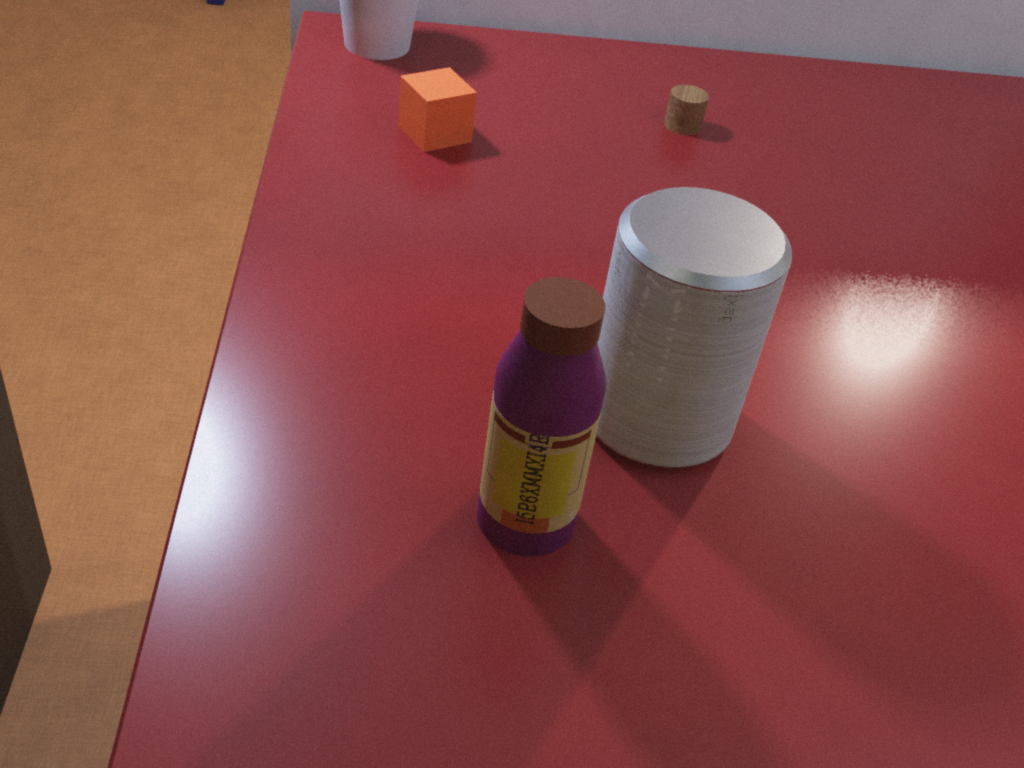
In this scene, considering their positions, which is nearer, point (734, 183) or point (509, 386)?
point (509, 386)

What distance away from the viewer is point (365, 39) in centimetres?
78.1

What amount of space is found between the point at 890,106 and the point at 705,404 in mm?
446

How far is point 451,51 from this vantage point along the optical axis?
0.815 meters

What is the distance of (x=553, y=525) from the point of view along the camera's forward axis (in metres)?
0.459

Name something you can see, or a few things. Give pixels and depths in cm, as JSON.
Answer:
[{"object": "block", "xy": [436, 109], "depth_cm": 68.9}, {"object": "cylinder", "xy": [686, 109], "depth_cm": 74.7}]

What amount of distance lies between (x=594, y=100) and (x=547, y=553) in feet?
1.357

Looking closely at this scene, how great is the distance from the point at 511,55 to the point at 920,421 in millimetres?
420

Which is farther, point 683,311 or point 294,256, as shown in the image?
point 294,256

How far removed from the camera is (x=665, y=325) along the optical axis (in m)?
0.462

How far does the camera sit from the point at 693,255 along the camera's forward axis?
17.89 inches

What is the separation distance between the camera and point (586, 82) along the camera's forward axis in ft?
2.630

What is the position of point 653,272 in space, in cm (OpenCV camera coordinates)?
(5.7, -4.5, 45.1)

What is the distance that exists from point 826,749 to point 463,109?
444 millimetres

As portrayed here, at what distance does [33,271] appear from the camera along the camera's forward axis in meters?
1.674

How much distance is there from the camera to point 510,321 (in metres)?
0.587

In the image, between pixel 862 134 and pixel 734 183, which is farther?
pixel 862 134

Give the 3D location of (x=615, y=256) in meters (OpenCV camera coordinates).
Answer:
(0.044, -0.054, 0.475)
